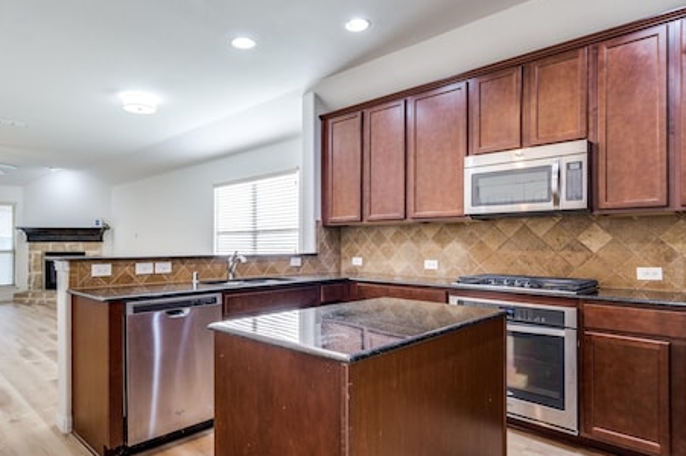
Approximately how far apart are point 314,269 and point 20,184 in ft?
27.3

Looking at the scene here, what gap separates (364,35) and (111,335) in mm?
2583

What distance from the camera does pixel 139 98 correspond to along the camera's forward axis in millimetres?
4274

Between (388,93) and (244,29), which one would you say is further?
(388,93)

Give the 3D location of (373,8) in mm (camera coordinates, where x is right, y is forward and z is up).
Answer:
(174, 2883, 1371)

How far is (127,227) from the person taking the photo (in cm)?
803

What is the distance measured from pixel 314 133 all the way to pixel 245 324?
3.14 m

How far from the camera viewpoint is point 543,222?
3.39m

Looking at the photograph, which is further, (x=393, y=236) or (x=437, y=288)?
(x=393, y=236)

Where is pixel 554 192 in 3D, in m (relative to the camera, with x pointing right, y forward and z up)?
(1.30, 2.96, 0.22)

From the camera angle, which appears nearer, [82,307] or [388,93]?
[82,307]

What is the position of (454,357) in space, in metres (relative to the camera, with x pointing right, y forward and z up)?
(0.37, 1.53, -0.44)

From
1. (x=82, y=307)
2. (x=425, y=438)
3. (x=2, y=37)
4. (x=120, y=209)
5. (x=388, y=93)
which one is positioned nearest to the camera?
(x=425, y=438)

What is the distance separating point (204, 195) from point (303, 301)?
3612mm

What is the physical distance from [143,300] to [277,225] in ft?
10.2

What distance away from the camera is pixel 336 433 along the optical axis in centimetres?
113

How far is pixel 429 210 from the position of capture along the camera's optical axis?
12.0 feet

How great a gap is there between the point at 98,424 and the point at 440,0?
321 cm

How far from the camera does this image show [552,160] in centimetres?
300

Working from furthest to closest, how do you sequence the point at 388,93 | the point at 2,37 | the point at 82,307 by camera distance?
the point at 388,93, the point at 2,37, the point at 82,307

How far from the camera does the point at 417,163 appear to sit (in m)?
3.74

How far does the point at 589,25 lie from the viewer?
2912 mm

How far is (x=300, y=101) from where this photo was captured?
446 centimetres
